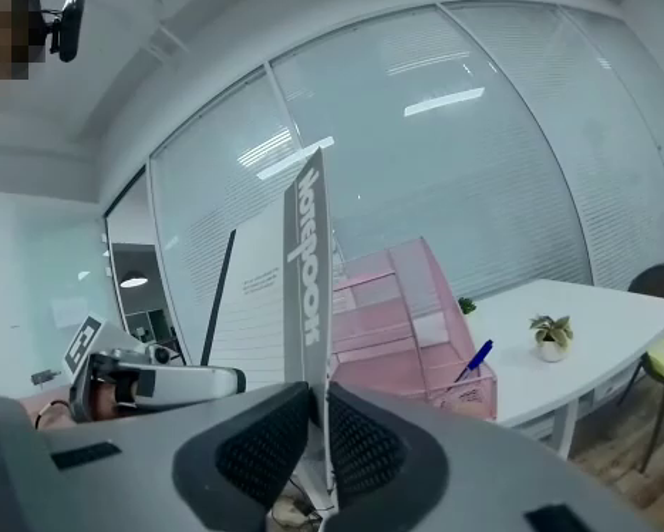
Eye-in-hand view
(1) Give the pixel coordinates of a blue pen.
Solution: column 475, row 359
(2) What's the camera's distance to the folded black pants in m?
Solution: No folded black pants in view, so I can't say.
